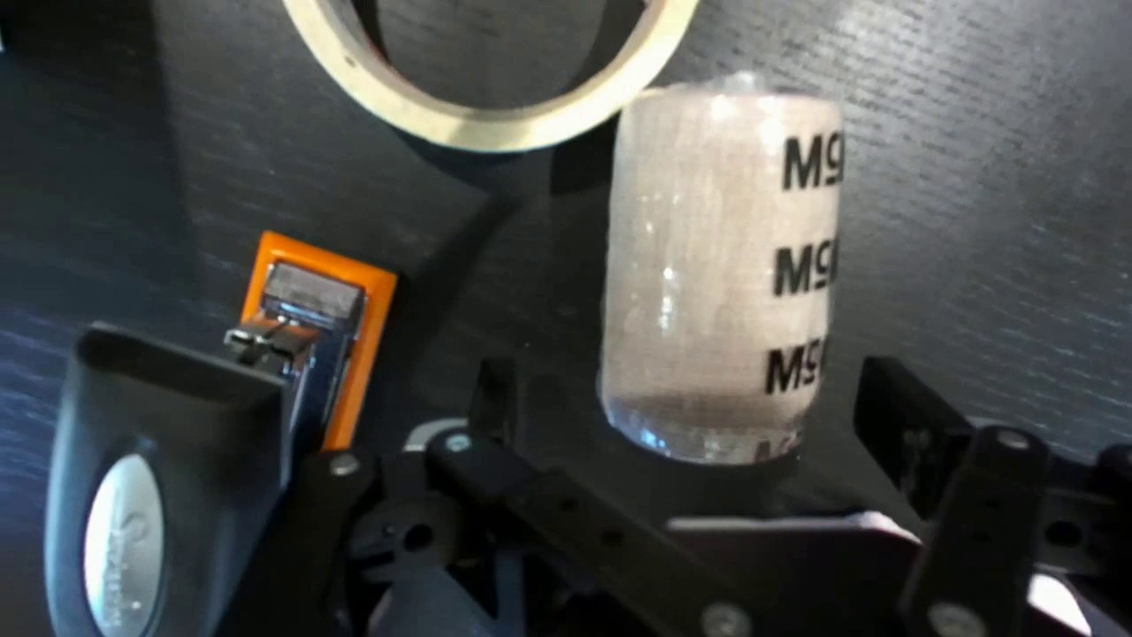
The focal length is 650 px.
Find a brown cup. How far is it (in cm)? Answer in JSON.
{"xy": [721, 274], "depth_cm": 12.9}
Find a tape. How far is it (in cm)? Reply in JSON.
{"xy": [491, 128], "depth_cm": 14.5}
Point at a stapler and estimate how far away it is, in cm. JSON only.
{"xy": [204, 461], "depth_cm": 10.1}
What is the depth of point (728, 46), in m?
0.165
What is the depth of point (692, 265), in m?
0.130
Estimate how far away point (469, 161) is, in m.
0.171
